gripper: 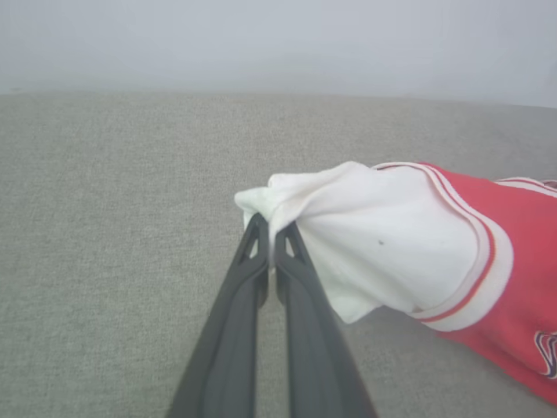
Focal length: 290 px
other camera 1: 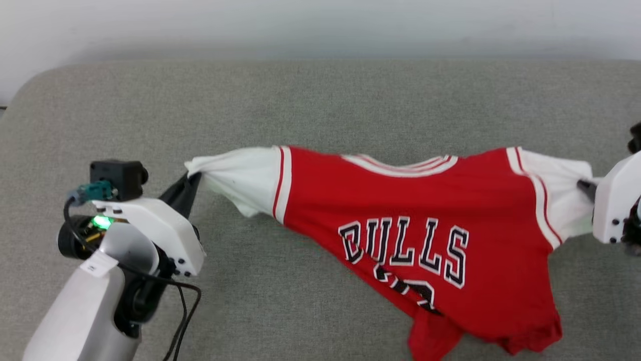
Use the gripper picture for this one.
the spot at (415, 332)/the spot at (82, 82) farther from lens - The spot at (82, 82).
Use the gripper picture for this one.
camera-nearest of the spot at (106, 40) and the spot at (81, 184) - The spot at (81, 184).
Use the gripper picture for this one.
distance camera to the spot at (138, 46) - 43 cm.
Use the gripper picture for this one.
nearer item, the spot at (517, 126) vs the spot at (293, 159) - The spot at (293, 159).
